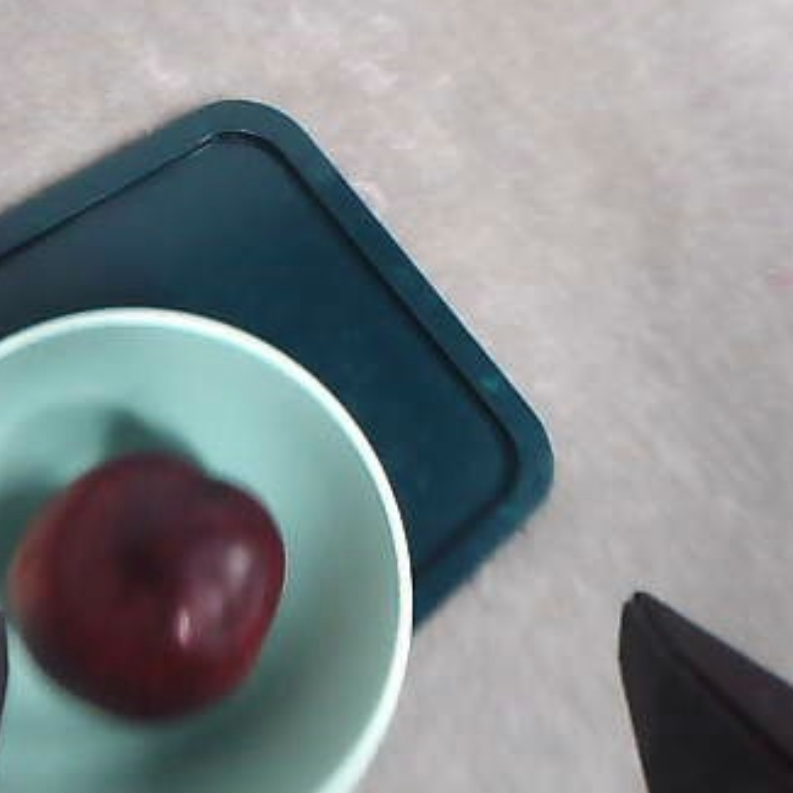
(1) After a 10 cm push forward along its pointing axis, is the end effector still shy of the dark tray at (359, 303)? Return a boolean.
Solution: true
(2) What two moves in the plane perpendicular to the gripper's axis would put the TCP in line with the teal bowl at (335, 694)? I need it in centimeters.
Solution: The alignment correction needed for the teal bowl at (335, 694) in the gripper frame is 0.3 cm to the right and 9.0 cm down.
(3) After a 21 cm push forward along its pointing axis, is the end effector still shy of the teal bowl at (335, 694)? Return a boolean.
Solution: false
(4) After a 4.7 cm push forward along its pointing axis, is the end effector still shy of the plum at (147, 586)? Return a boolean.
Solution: true
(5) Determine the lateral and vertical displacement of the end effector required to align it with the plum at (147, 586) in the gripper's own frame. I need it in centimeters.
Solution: To center the plum at (147, 586) on the tool axis, the gripper moves 3.8 cm to the left and 5.8 cm down.
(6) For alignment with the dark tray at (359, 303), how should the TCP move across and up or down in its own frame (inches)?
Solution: To center the dark tray at (359, 303) on the tool axis, the gripper moves 0.5 in to the right and 1.3 in down.
